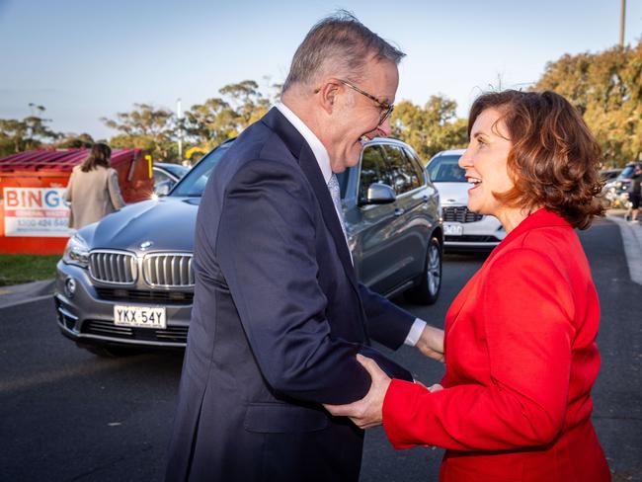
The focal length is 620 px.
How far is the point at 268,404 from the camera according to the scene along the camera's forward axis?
1.58 m

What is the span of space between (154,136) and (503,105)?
73942mm

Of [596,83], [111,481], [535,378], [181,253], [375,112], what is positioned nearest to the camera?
[535,378]

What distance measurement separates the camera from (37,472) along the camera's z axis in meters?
3.47

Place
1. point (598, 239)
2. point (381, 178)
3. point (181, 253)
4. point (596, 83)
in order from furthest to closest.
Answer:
point (596, 83), point (598, 239), point (381, 178), point (181, 253)

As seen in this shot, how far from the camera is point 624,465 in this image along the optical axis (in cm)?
349

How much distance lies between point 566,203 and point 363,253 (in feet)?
12.8

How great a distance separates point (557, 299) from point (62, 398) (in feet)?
13.7

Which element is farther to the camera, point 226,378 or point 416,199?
point 416,199

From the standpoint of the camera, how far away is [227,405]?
1587 mm

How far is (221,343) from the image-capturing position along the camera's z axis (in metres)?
1.58

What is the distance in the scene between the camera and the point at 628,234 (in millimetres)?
16375

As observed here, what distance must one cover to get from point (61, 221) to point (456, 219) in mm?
7144

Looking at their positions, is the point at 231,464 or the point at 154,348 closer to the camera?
the point at 231,464

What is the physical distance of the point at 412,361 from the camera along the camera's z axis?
5.36 meters

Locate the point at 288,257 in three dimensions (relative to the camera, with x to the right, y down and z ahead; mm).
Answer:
(-74, 38, 1421)

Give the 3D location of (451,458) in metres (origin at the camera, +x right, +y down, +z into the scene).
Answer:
(0.36, 0.60, 1.70)

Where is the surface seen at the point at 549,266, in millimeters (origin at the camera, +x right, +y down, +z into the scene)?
(524, 58, 1412)

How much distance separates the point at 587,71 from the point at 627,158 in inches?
457

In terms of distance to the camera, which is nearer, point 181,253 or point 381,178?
point 181,253

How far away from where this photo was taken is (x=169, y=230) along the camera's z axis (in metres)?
4.68

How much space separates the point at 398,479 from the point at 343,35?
2.53 meters

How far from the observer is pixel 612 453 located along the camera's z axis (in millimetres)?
3648
